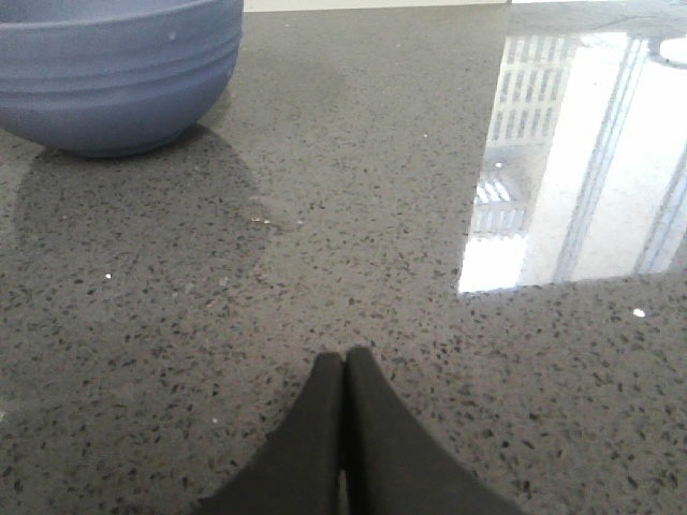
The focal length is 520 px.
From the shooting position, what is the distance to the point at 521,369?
0.530ft

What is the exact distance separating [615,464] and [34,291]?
0.190 m

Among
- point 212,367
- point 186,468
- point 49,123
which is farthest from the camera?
point 49,123

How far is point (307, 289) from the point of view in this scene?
190mm

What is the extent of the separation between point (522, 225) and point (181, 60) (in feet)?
0.529

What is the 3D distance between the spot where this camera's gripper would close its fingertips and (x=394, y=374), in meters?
0.045

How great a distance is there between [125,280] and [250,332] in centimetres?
5.5

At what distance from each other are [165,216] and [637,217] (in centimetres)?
20.3

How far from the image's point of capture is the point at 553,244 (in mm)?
213

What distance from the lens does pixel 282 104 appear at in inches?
12.73

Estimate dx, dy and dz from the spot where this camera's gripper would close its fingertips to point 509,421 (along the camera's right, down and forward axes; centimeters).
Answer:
(4.4, 1.7, 3.0)

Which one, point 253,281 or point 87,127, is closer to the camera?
point 253,281

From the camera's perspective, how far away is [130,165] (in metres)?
0.258

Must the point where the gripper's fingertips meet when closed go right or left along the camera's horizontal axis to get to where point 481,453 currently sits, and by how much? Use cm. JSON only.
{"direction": "right", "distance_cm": 3.4}

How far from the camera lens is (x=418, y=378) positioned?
15.8 cm

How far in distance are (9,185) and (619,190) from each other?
28.2 centimetres

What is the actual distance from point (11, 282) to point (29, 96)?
80 millimetres

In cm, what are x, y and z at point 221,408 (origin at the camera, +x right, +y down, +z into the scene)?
(-3.6, 4.6, 14.9)

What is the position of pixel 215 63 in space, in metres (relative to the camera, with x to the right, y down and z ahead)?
(-0.061, -0.084, 0.244)

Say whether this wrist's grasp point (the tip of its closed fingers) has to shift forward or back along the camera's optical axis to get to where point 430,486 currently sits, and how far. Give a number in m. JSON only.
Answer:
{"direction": "back", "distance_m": 0.051}

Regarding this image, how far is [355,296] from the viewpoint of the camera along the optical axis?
0.186 metres

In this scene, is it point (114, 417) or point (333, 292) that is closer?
point (114, 417)

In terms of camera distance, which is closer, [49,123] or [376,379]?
[376,379]

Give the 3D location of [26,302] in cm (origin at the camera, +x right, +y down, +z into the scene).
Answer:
(-11.0, 1.9, 18.2)

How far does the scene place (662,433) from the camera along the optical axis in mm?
144

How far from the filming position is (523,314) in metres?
0.181

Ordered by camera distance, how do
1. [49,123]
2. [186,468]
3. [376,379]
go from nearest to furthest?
1. [376,379]
2. [186,468]
3. [49,123]
